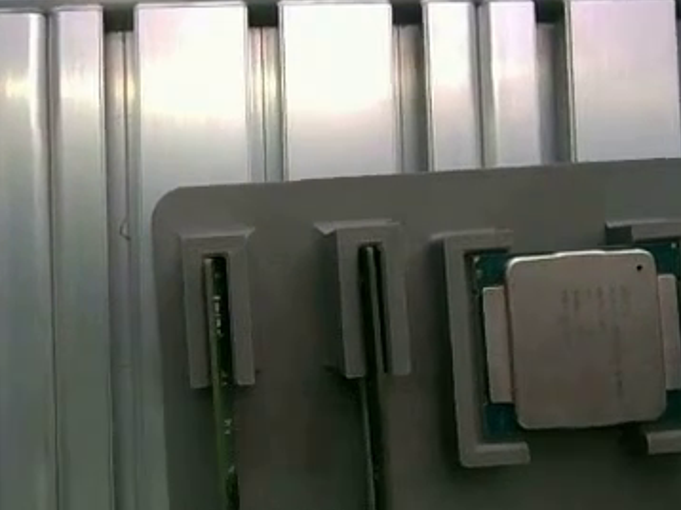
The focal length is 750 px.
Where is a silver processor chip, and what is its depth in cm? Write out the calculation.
Location: (584, 307)
Edge pixels: (579, 251), (592, 424)
Apparent size = √((592 - 579)² + (424 - 251)²) = 173 px
Physical size ≈ 4.2 cm
Depth = focal length · physical size / apparent size = 750 · 4.2 / 173 = 18.2 cm
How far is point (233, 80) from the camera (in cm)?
20.4
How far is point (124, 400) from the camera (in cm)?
20.2
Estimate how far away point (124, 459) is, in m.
0.201
